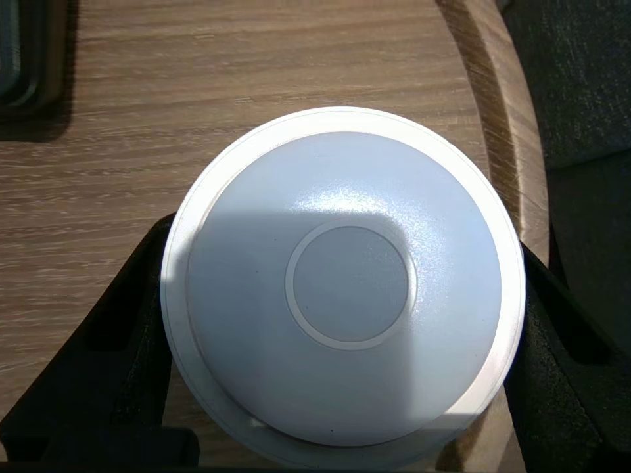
**Question:** the depth at the round wooden bedside table @ <43, 217>? In inches, please. Digits only.
**Answer:** 5.9

**Question:** Using depth, how far is the round wooden bedside table @ <43, 217> from the spot at <12, 270>? In inches, please. Digits only.
**Answer:** 0.9

**Question:** Need depth of the spot at <32, 246> from the camera. In inches, please. Digits only.
**Answer:** 5.9

**Question:** Depth of the spot at <400, 74> from the viewer? In inches, please. Digits only.
**Answer:** 6.5

**Question:** Is it the spot at <532, 63> or the spot at <12, 270> that's farther from the camera?
**Answer:** spot at <532, 63>

**Question:** what's the real distance the spot at <532, 63> to the spot at <400, 74>
In inches, please. Digits only.
**Answer:** 15.3

**Question:** I'd like the distance from the camera to the spot at <482, 152>. In inches, please. Digits only.
**Answer:** 6.2

**Question:** Estimate how far from the lens the spot at <131, 115> is. In inches, please. Digits only.
**Answer:** 6.1

